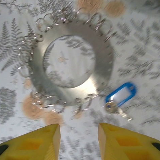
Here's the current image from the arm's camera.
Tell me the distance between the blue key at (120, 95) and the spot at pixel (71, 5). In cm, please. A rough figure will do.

approx 17 centimeters

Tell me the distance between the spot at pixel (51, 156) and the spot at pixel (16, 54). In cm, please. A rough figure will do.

approx 21 centimeters

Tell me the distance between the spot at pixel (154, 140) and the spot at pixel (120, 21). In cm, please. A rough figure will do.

approx 18 centimeters

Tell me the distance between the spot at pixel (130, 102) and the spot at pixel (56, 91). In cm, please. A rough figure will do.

approx 11 centimeters

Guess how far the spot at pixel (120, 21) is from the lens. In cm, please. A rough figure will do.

It's about 20 centimeters away.

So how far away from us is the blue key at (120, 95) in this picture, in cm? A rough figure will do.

Roughly 19 centimeters from the viewpoint.

